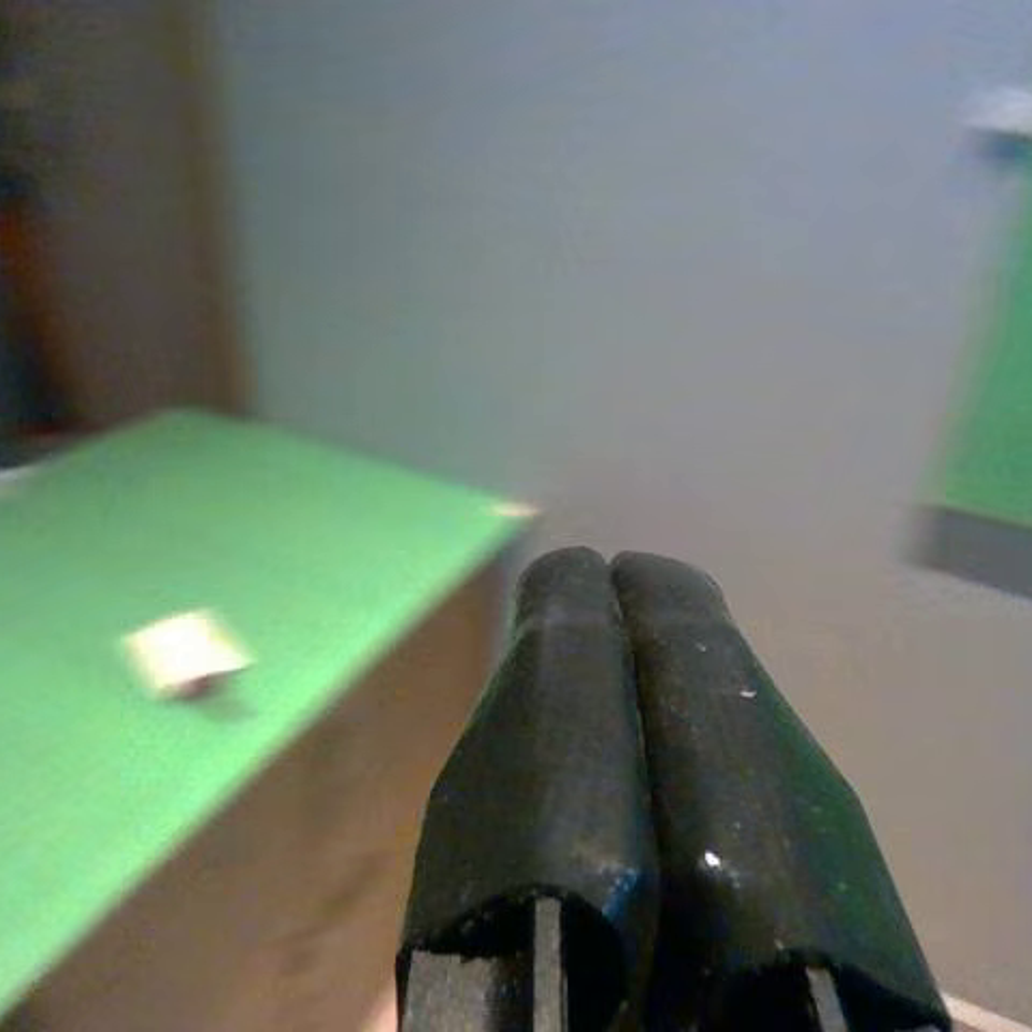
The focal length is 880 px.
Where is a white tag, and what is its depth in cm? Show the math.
Pixel: (181, 654)
Edge pixels: (141, 674), (226, 632)
Size in pixels = sqrt((226 - 141)^2 + (674 - 632)^2) = 95 px
True size: about 6.1 cm
Depth = focal length * true size / size in pixels = 880 * 6.1 / 95 = 56.5 cm
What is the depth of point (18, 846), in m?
0.467
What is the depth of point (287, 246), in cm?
80.1
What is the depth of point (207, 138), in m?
0.890
